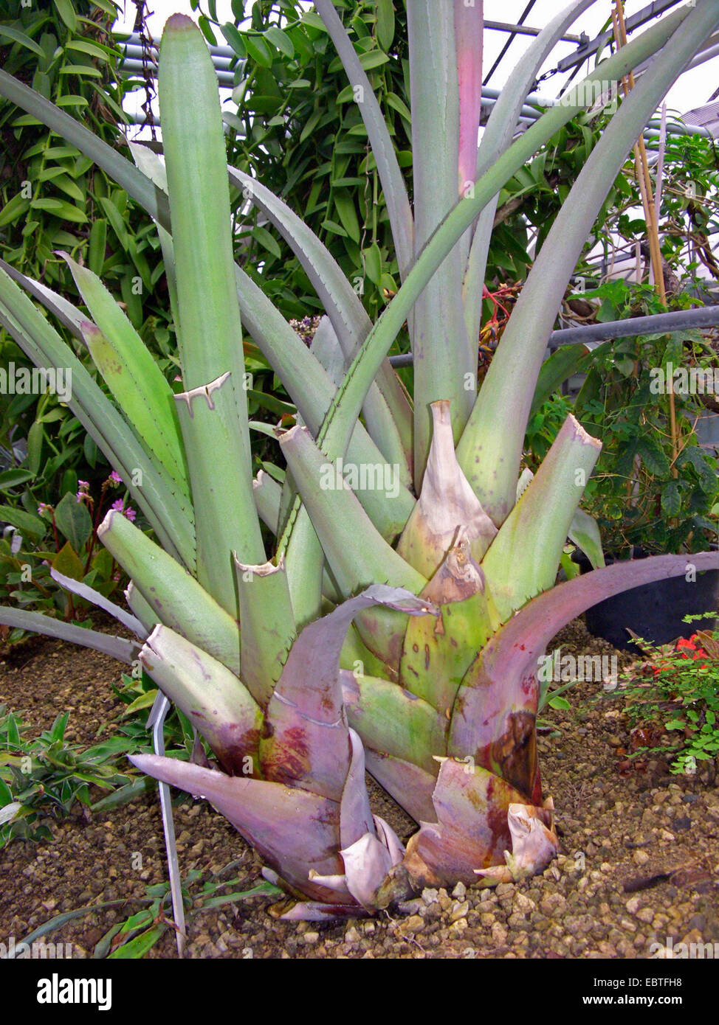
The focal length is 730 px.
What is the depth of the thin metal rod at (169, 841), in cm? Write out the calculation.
Edge pixels: (158, 690), (178, 955)
Real size ≈ 20.0 cm
Size in pixels = √((178 - 158)² + (955 - 690)²) = 266 px
Depth = focal length × real size / size in pixels = 730 × 20.0 / 266 = 54.9 cm
